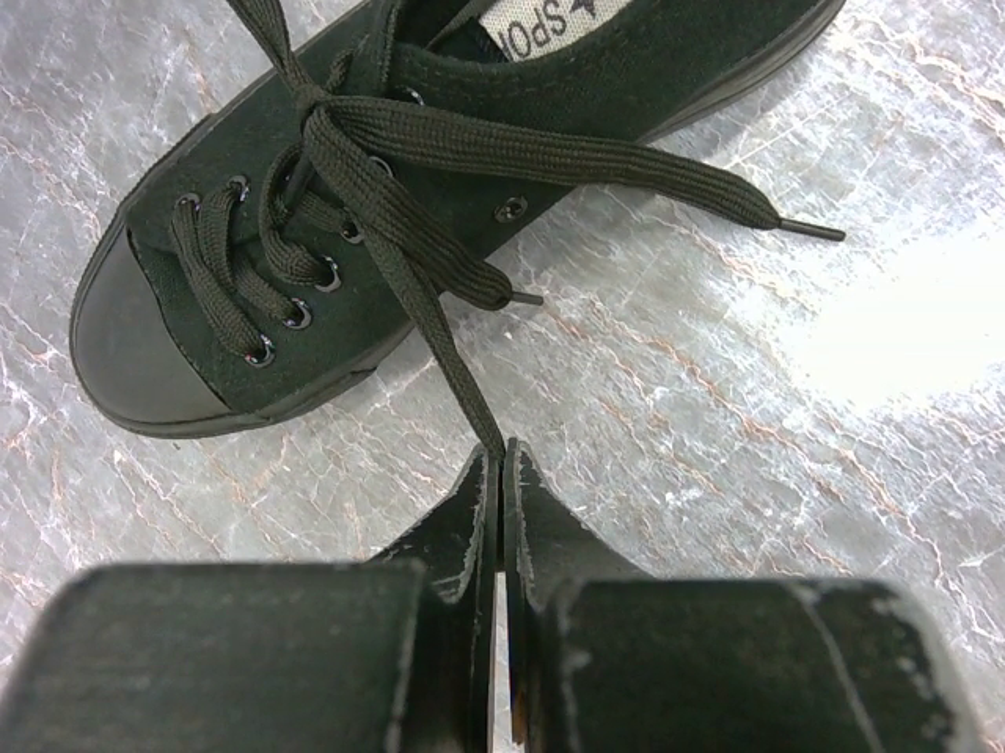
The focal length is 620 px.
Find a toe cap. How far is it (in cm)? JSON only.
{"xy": [134, 372], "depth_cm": 17.9}
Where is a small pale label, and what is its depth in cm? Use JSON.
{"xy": [528, 30], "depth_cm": 15.6}
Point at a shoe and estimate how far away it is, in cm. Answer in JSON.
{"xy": [305, 228], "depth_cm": 15.2}
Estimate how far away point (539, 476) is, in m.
0.124
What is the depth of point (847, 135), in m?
0.155
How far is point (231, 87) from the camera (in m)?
0.206
